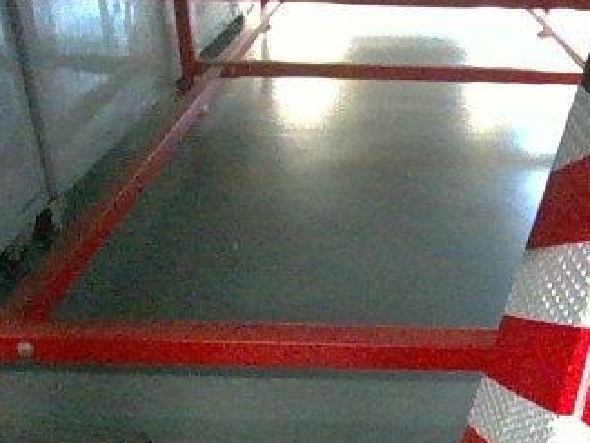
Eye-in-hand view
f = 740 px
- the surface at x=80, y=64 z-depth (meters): 1.54
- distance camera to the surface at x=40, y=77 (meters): 1.36
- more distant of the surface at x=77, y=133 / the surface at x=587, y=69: surface at x=77, y=133
